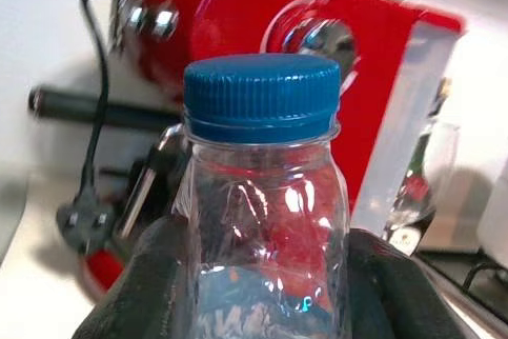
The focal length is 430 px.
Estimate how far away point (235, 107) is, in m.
0.073
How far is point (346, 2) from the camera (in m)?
0.266
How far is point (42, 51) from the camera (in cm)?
41.3
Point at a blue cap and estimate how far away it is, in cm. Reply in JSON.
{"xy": [262, 98], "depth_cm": 7.1}
